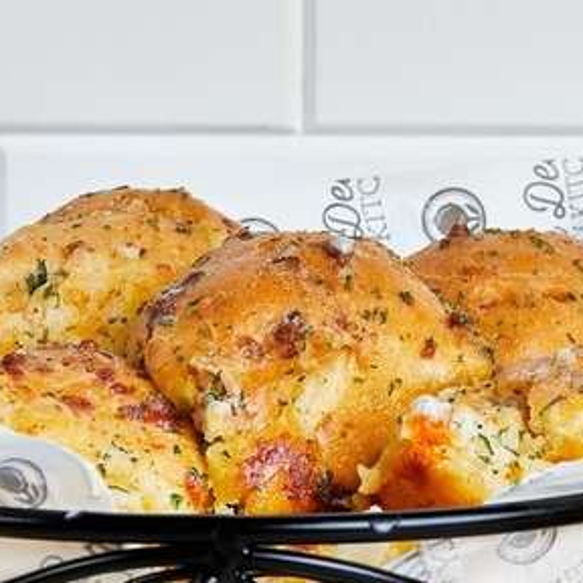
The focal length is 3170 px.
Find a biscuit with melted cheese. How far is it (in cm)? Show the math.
Pixel: (300, 361)
Edges: (158, 385), (474, 332)
Apparent size = √((474 − 158)² + (385 − 332)²) = 320 px
Physical size ≈ 6.9 cm
Distance from the camera = focal length × physical size ÷ apparent size = 3170 × 6.9 ÷ 320 = 68.4 cm
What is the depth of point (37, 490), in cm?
63.3
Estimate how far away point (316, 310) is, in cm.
68.3
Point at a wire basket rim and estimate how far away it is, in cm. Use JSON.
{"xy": [268, 529], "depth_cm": 61.3}
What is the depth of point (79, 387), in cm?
66.3
